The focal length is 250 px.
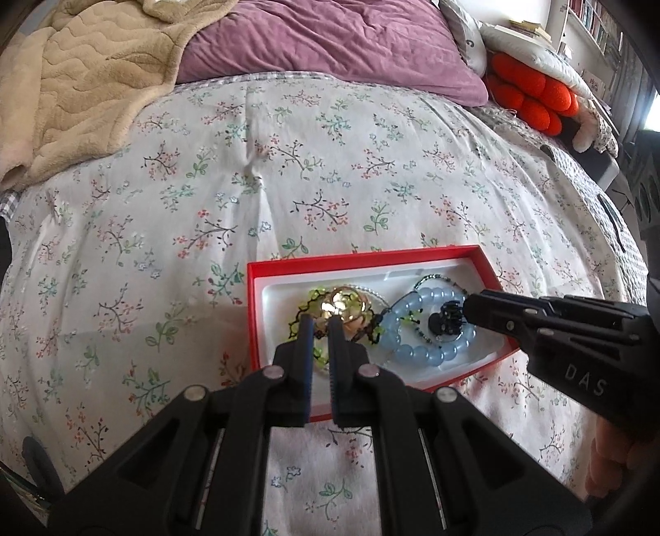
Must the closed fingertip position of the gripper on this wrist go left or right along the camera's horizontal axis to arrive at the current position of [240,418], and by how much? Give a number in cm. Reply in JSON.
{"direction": "left", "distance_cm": 2.0}

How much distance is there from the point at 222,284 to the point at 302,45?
516 millimetres

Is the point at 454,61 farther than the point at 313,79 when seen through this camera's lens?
Yes

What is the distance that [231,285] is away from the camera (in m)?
0.19

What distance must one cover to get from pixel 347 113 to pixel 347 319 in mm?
293

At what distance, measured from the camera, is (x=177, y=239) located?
0.671 ft

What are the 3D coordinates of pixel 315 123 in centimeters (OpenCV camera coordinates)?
(-0.5, -17.5, 29.3)

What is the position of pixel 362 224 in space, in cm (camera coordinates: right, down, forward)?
(4.2, -3.4, 24.1)

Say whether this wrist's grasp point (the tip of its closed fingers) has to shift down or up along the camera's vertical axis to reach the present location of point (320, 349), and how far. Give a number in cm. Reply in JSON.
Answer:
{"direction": "down", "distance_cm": 1.9}

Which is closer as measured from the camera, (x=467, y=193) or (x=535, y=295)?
(x=535, y=295)

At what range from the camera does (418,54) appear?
44.0cm

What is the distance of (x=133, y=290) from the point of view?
0.17 metres

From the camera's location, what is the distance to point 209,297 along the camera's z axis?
0.589ft

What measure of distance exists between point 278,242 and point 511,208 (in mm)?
334

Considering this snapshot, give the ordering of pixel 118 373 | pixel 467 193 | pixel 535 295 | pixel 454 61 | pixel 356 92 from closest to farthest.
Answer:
pixel 118 373
pixel 535 295
pixel 467 193
pixel 356 92
pixel 454 61

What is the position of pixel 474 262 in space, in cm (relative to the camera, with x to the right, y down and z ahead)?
(12.9, 0.2, 18.2)

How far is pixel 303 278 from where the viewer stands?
16.0 cm

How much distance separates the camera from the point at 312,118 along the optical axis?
0.29 meters

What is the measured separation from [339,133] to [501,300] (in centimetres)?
27.3

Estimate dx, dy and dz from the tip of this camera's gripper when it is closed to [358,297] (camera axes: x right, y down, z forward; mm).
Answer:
(25, -11, 27)

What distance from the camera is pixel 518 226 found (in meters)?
0.28

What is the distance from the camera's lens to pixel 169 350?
15.1 cm

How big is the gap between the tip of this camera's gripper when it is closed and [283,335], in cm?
2.5

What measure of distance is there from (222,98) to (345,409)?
391 millimetres

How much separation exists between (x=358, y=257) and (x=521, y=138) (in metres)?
0.60

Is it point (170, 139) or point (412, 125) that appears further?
point (412, 125)

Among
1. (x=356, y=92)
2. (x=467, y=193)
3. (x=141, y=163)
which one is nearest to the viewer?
(x=141, y=163)
